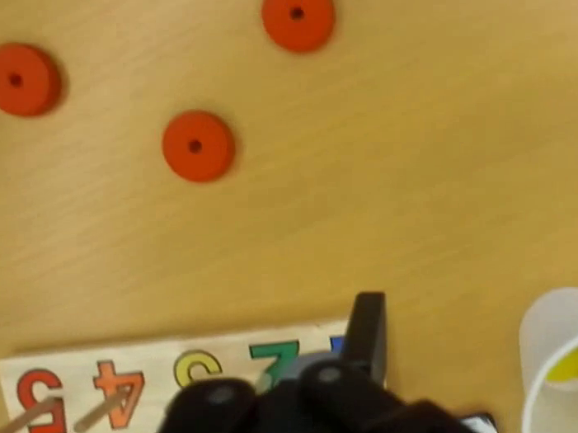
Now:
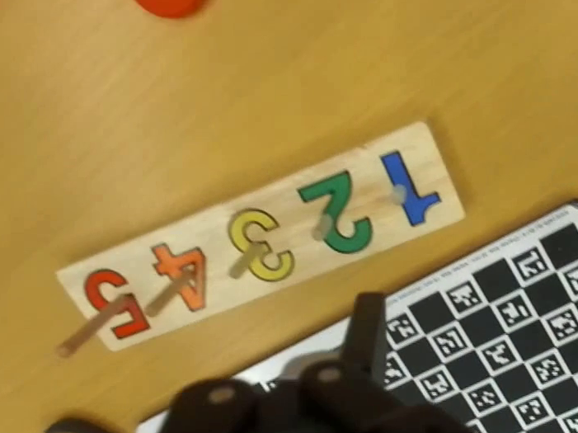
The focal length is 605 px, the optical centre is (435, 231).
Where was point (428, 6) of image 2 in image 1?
[403, 228]
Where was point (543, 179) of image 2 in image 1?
[462, 389]
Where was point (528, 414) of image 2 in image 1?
out of view
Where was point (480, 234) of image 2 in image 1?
hidden
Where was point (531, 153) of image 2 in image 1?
[457, 365]
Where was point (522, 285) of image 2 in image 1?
out of view
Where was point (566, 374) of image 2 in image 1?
out of view
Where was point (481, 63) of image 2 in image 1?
[434, 283]
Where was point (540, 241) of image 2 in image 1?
out of view
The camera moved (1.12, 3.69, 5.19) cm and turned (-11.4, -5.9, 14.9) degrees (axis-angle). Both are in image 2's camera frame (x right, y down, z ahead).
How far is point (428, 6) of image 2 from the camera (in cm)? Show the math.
Same point in image 1: (403, 228)
Lens distortion: small
Corrected for the turn = (403, 228) rotated by (11.4, 5.9, -14.9) degrees = (449, 108)
Shift in y = 108 - 6 = 102 px
Pixels from centre = 108 - 231 = -123 px
Depth = (focal length × move down - pixels from centre × move ahead) / shift = (605 × 3.69 - (-123) × 5.19) / 102 = (2232.45 - (-638.37)) / 102 = 2870.82 / 102 = 28.1 cm
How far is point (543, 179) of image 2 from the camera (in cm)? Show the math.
Same point in image 1: (462, 389)
Lens distortion: small
Corrected for the turn = (462, 389) rotated by (11.4, 5.9, -14.9) degrees = (547, 248)
Shift in y = 248 - 179 = 69 px
Pixels from centre = 248 - 231 = 17 px
Depth = (focal length × move down - pixels from centre × move ahead) / shift = (605 × 3.69 - 17 × 5.19) / 69 = (2232.45 - 88.23) / 69 = 2144.22 / 69 = 31.1 cm
